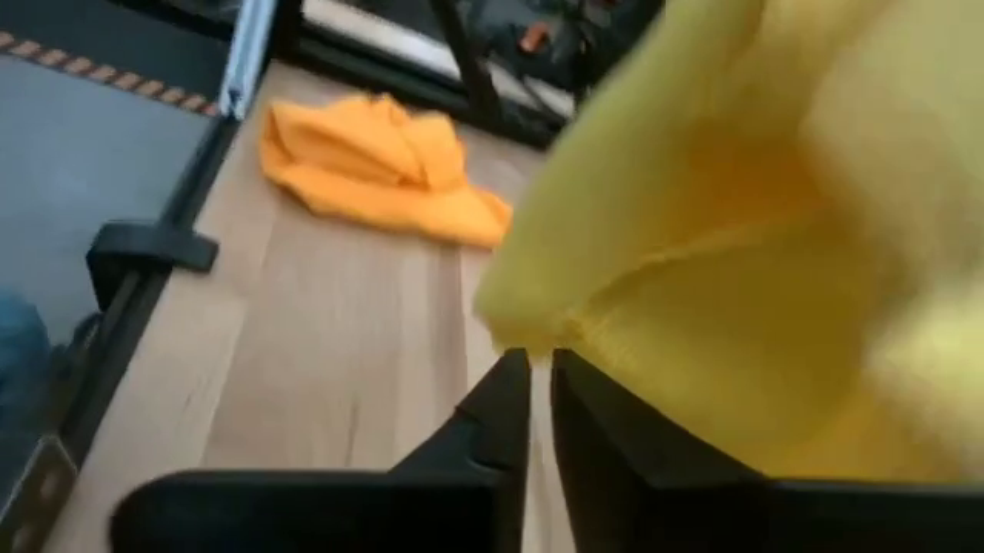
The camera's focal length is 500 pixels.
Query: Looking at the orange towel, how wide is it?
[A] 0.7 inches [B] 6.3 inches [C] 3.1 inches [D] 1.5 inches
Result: B
